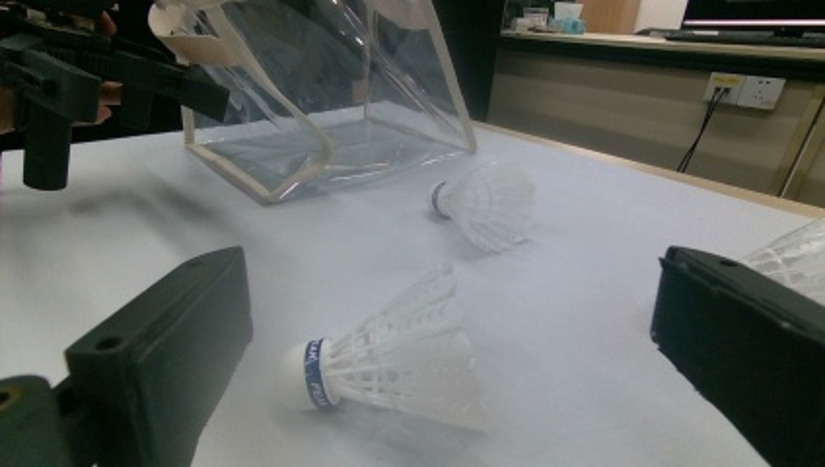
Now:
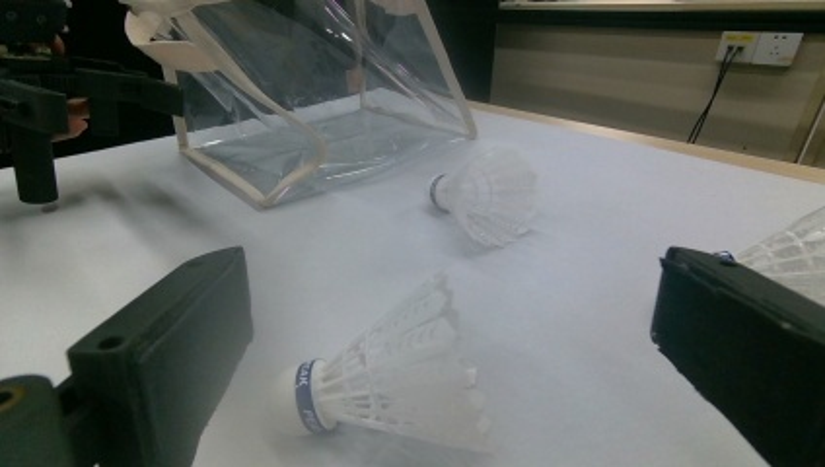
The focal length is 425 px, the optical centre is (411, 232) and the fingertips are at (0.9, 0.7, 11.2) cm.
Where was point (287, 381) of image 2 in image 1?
[297, 355]
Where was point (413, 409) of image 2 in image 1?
[416, 383]
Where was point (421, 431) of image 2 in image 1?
[423, 405]
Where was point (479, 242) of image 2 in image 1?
[479, 247]
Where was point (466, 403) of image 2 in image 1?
[469, 378]
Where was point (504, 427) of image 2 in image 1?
[500, 412]
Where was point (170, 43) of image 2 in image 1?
[193, 37]
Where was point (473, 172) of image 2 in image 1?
[475, 180]
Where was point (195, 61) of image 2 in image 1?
[217, 55]
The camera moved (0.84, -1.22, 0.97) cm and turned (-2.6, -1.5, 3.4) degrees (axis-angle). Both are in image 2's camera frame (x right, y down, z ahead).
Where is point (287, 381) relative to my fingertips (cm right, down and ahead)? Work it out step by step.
Same point in image 1: (297, 355)
Lens distortion: small
Without the rotation = (297, 355) rotated by (2.6, 1.5, -3.4) degrees = (317, 340)
Shift in y = 340 - 381 = -41 px
Pixels from centre = 340 - 232 = 108 px
Depth = (focal length * move down - pixels from centre * move ahead) / shift = (425 * (-1.22) - 108 * 0.97) / (-41) = (-518.5 - 104.76) / (-41) = -623.26 / (-41) = 15.2 cm
Right of the camera = (x - centre x) * depth / focal length = (287 - 411) * 15.2 / 425 = -4.4 cm
Down from the camera = (y - centre y) * depth / focal length = (381 - 232) * 15.2 / 425 = 5.3 cm
Offset = (right, down, depth) - fingertips = (-4.4, 5.3, 15.2) - (0.9, 0.7, 11.2) = (-5.3, 4.6, 4.0) cm
Between the fingers? no
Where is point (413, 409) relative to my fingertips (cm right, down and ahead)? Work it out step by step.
Same point in image 1: (416, 383)
Lens distortion: small
Without the rotation = (416, 383) rotated by (2.6, 1.5, -3.4) degrees = (435, 361)
Shift in y = 361 - 409 = -48 px
Pixels from centre = 361 - 232 = 129 px
Depth = (focal length * move down - pixels from centre * move ahead) / shift = (425 * (-1.22) - 129 * 0.97) / (-48) = (-518.5 - 125.13) / (-48) = -643.63 / (-48) = 13.4 cm
Right of the camera = (x - centre x) * depth / focal length = (413 - 411) * 13.4 / 425 = 0.1 cm
Down from the camera = (y - centre y) * depth / focal length = (409 - 232) * 13.4 / 425 = 5.6 cm
Offset = (right, down, depth) - fingertips = (0.1, 5.6, 13.4) - (0.9, 0.7, 11.2) = (-0.8, 4.9, 2.2) cm
Between the fingers? no
